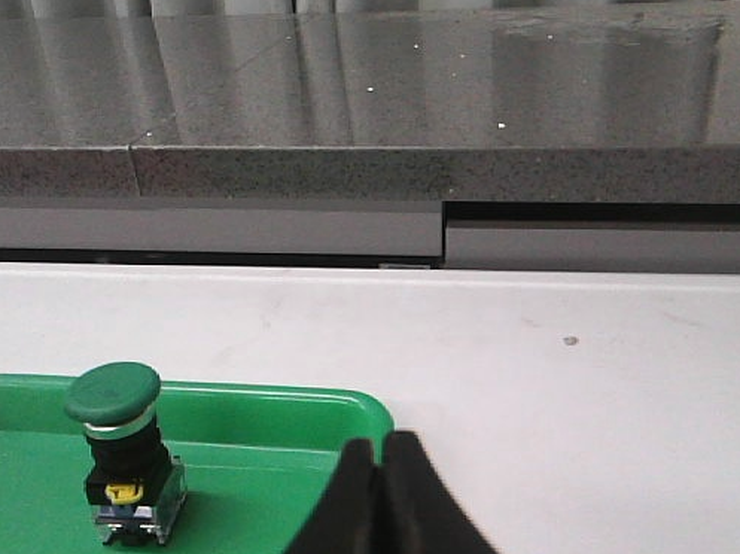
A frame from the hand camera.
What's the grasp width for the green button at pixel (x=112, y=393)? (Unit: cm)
3.6 cm
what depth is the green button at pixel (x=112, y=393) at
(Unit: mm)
300 mm
